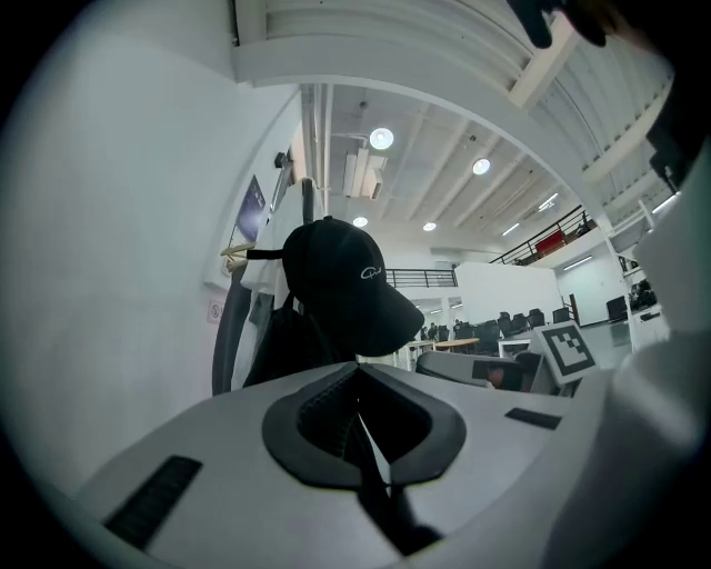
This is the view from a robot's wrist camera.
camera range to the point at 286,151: 1.63 metres
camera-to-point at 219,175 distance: 0.64 metres
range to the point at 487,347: 3.51 metres
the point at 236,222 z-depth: 0.84 metres
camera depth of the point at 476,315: 5.34 metres
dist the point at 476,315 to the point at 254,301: 6.93 metres
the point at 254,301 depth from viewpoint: 0.45 metres
